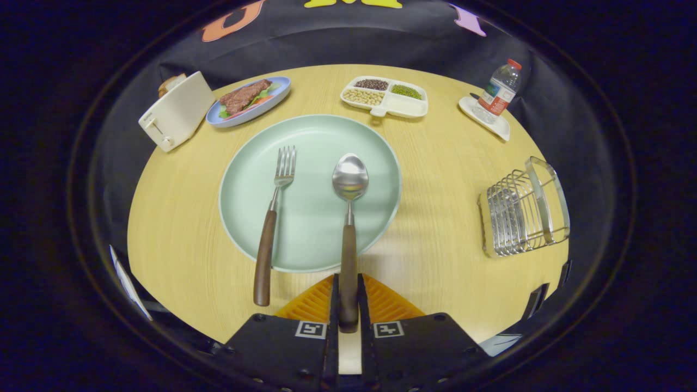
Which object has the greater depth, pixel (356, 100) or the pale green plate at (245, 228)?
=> pixel (356, 100)
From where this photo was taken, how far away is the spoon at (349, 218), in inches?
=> roughly 6.5 in
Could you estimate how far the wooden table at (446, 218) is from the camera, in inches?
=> roughly 7.3 in
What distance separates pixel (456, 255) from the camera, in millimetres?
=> roughly 165 mm
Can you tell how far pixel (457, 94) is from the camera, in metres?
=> roughly 0.336 m
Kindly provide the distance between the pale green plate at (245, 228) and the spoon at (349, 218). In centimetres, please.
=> roughly 11.6 cm
